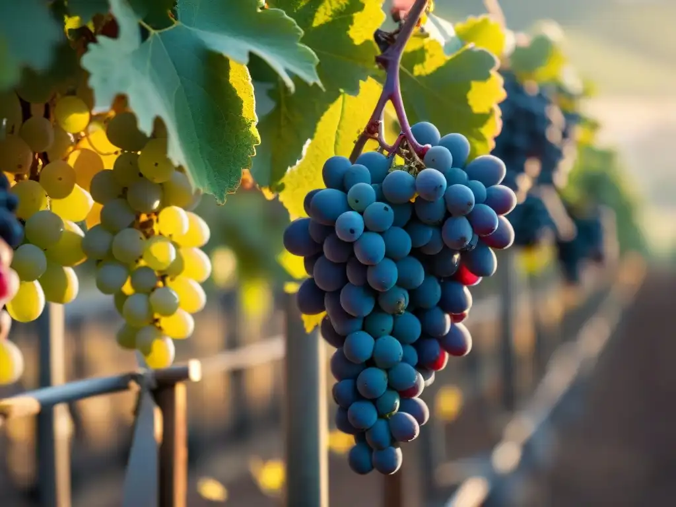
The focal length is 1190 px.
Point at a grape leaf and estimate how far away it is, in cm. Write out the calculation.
Position in the image: (328, 144)
Edges: (284, 205), (373, 80)
Apparent size = √((373 − 284)² + (205 − 80)²) = 153 px
Physical size ≈ 9.2 cm
Distance = focal length × physical size ÷ apparent size = 1190 × 9.2 ÷ 153 = 71.6 cm
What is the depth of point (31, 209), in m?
0.609
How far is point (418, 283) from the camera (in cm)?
63.8
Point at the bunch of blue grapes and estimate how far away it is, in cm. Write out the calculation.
Position in the image: (397, 279)
Edges: (357, 471), (430, 125)
Apparent size = √((430 − 357)² + (471 − 125)²) = 354 px
Physical size ≈ 19.1 cm
Distance = focal length × physical size ÷ apparent size = 1190 × 19.1 ÷ 354 = 64.2 cm
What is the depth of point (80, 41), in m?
0.597
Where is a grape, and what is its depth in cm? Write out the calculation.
Position in the image: (59, 283)
Edges: (47, 262), (71, 302)
Apparent size = √((71 − 47)² + (302 − 262)²) = 47 px
Physical size ≈ 2.5 cm
Distance = focal length × physical size ÷ apparent size = 1190 × 2.5 ÷ 47 = 63.3 cm
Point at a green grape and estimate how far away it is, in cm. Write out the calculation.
Position in the image: (68, 246)
Edges: (61, 265), (76, 224)
Apparent size = √((76 − 61)² + (265 − 224)²) = 44 px
Physical size ≈ 2.4 cm
Distance = focal length × physical size ÷ apparent size = 1190 × 2.4 ÷ 44 = 64.9 cm
